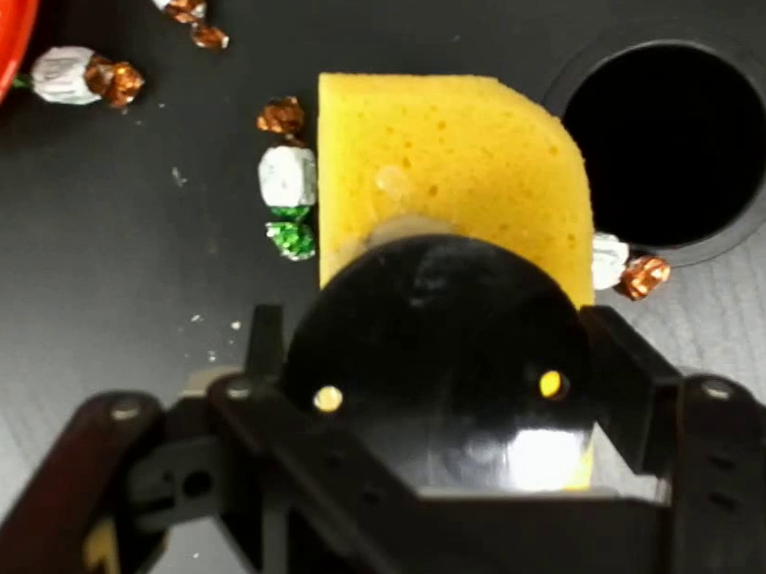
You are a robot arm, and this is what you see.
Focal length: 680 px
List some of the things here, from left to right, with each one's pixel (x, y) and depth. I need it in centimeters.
1. wrapped candy: [73, 75], 25.0 cm
2. wrapped candy: [287, 172], 24.7 cm

